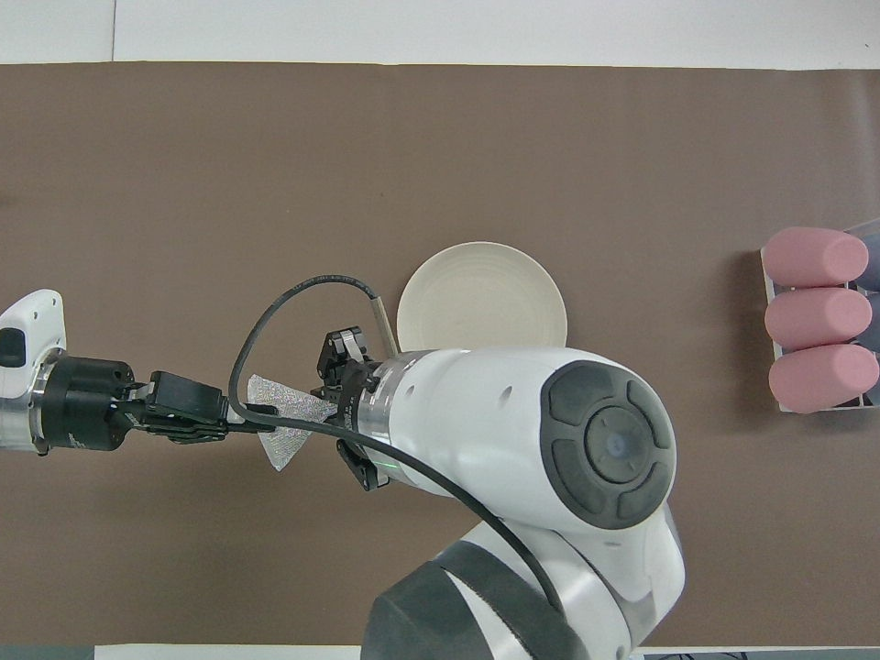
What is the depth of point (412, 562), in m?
0.819
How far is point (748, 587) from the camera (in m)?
0.816
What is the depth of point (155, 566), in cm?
81.9
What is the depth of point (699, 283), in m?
0.869
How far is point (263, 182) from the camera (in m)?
0.882
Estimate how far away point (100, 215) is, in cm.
87.6
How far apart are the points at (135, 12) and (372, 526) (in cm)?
80.6
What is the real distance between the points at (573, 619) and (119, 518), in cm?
69.7
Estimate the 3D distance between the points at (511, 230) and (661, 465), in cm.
64.5
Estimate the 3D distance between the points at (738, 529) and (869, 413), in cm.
23.4
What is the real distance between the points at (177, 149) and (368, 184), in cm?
27.4
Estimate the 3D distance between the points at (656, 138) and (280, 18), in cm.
56.6
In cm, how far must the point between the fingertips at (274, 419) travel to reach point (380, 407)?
18.4
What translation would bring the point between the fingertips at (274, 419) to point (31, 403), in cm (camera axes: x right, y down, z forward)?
-17.8, -1.9, -5.0
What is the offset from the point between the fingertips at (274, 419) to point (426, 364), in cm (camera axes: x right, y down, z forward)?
11.5, -5.6, -17.0
